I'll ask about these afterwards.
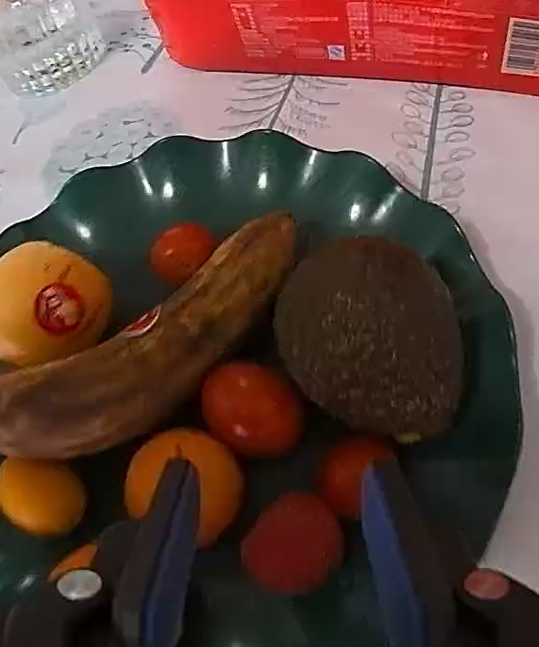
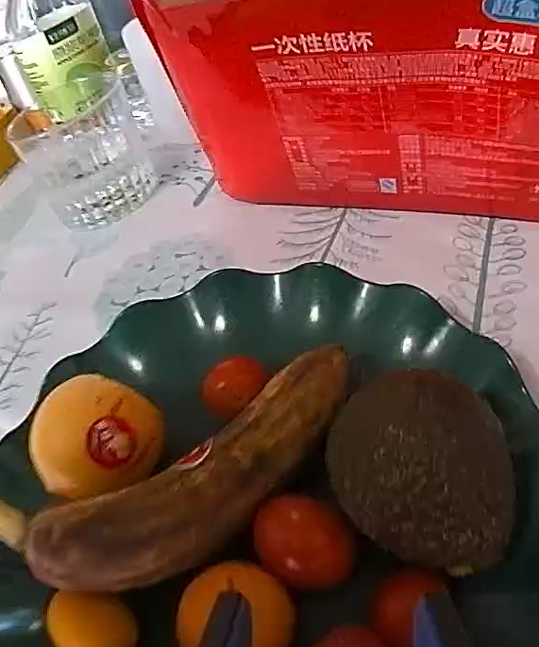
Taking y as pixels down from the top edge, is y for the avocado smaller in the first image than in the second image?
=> yes
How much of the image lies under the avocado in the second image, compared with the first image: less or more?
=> less
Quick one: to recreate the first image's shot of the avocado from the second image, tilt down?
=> yes
